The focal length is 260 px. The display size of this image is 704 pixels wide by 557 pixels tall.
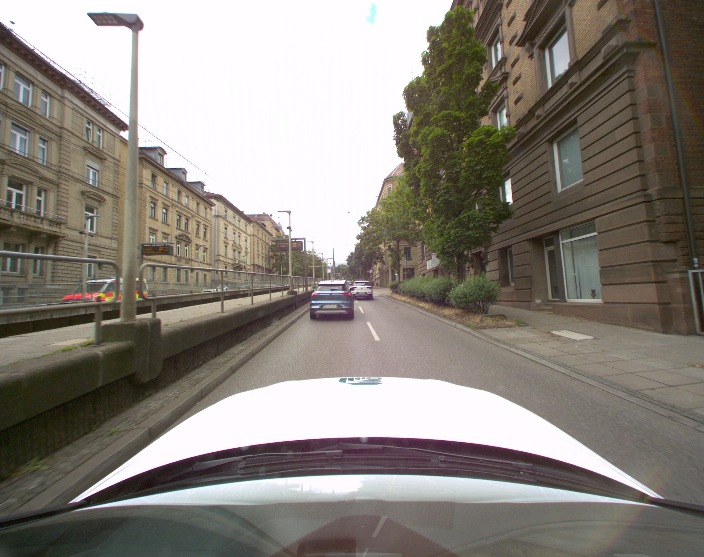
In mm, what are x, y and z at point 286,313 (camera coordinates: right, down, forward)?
(-2880, 1478, 10858)

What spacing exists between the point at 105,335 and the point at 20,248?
24.2 metres

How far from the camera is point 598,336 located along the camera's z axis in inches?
243

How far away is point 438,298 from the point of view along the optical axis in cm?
1146

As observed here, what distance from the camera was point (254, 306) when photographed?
6.91 meters

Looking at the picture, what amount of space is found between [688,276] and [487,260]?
755 cm

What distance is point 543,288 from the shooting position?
10.3 metres

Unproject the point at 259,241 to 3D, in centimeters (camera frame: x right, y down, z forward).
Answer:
(-2443, -872, 6630)

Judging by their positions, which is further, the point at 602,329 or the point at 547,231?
the point at 547,231

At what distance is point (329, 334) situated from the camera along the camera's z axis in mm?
7593

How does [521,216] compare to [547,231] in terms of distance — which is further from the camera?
[521,216]

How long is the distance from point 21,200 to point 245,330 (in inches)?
955

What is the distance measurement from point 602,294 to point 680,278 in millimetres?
1565

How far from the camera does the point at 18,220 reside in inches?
653

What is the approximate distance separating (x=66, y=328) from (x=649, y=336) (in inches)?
439

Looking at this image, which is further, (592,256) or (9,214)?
(9,214)

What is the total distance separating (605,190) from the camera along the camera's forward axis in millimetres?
7433

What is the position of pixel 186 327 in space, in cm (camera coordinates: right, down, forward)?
(-255, 75, 394)

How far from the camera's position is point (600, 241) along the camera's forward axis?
744 cm

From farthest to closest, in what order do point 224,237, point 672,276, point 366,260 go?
point 224,237 → point 366,260 → point 672,276

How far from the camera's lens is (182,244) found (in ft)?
113

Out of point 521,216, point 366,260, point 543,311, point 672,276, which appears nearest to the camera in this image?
point 672,276

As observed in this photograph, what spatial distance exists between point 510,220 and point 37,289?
29661 millimetres
